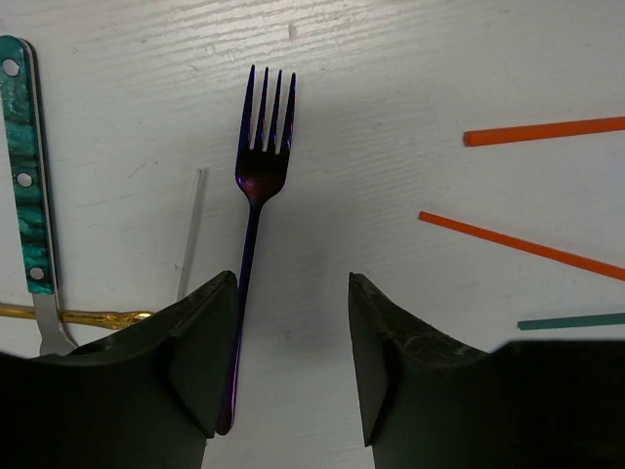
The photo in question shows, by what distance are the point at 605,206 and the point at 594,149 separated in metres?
0.03

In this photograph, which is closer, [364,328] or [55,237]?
[364,328]

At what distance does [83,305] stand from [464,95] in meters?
0.22

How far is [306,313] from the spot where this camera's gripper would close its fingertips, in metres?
0.07

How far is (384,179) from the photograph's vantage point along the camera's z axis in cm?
18.5

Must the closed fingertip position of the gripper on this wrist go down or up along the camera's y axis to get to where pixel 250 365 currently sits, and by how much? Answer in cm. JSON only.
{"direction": "down", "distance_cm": 5.8}

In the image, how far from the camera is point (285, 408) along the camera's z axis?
0.24 metres

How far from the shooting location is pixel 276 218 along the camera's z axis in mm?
190

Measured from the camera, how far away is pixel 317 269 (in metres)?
0.20

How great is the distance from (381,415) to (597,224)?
7.33 inches

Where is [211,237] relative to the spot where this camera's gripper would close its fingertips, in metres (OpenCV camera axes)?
(-0.042, -0.017, 0.043)

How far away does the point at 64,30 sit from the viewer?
0.15 meters

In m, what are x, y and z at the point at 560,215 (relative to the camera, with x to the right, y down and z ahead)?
(0.132, -0.012, 0.197)

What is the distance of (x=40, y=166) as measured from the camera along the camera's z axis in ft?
0.56

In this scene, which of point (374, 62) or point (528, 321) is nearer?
point (374, 62)

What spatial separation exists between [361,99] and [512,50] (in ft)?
0.22

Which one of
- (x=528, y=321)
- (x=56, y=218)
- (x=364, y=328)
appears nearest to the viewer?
(x=364, y=328)

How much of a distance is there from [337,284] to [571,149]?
13.3cm

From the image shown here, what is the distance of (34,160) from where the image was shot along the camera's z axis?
0.17m

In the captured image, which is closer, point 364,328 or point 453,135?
point 364,328

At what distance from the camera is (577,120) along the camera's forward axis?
17.8cm

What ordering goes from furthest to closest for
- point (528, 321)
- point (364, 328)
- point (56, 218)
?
point (528, 321) > point (56, 218) > point (364, 328)

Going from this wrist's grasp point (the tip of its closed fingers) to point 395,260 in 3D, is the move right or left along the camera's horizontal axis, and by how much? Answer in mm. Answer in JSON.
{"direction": "right", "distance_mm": 53}

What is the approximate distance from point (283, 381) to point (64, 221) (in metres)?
0.15

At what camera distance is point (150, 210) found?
0.19 meters

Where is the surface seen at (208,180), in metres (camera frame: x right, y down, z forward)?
(-0.046, -0.027, 0.181)

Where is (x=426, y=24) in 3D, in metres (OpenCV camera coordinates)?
(0.051, -0.090, 0.161)
